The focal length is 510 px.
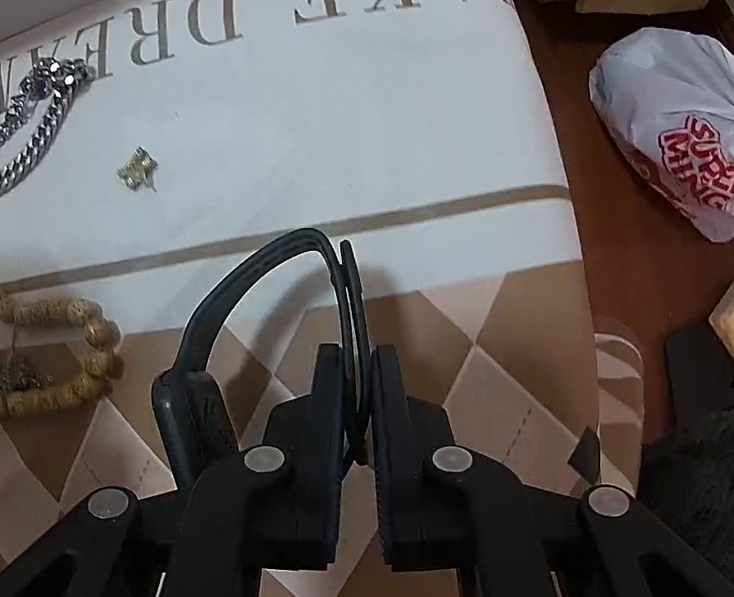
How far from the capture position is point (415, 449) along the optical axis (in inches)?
3.33

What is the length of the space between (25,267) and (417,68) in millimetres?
157

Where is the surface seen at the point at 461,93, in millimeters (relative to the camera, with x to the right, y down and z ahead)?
(31, -65, 152)

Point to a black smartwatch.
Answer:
(230, 330)

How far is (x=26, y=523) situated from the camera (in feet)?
0.489

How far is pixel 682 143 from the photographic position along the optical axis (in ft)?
1.439

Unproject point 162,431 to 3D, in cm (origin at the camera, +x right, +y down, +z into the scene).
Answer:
(-4.5, 3.1, 10.4)

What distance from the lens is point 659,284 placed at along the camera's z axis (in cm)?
57.8

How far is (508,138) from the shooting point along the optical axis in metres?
0.151

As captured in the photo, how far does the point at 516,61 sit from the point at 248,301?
4.66 inches

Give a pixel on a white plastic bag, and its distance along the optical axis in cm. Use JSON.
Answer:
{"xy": [697, 149], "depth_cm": 42.0}

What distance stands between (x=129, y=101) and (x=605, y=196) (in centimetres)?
58.6

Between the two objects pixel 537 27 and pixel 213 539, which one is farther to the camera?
pixel 537 27

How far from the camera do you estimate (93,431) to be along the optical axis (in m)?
0.150

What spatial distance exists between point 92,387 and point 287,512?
0.107m

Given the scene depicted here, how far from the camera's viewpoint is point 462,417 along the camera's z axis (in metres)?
0.146

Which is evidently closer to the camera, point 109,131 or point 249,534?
point 249,534

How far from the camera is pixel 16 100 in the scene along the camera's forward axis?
0.155m

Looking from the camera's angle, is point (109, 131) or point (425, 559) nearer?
point (425, 559)
